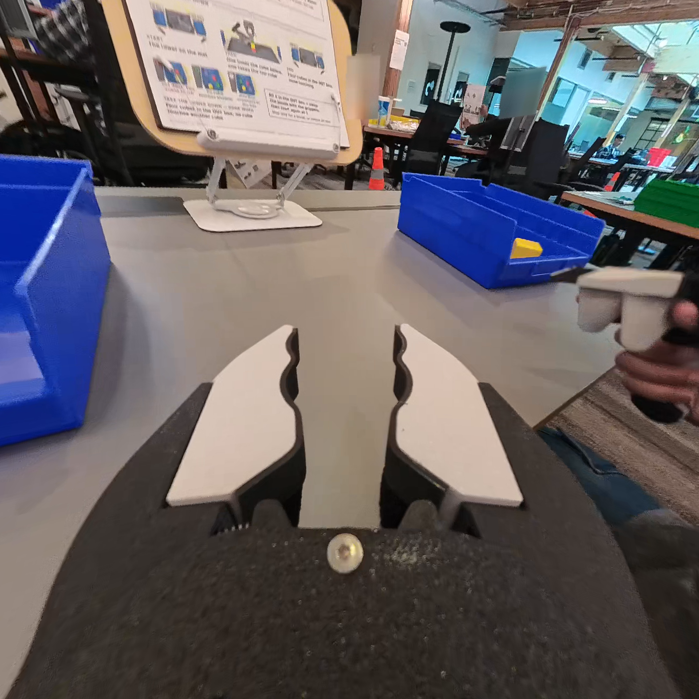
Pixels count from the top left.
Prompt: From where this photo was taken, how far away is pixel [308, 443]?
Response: 206 mm

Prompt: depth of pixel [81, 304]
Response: 216 mm

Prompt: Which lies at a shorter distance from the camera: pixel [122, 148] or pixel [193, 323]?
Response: Pixel [193, 323]

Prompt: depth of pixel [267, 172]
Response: 2308 mm

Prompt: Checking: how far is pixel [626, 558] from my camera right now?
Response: 252 mm

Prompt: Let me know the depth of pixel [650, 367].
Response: 246 mm

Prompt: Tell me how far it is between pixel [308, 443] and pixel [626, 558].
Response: 294 mm

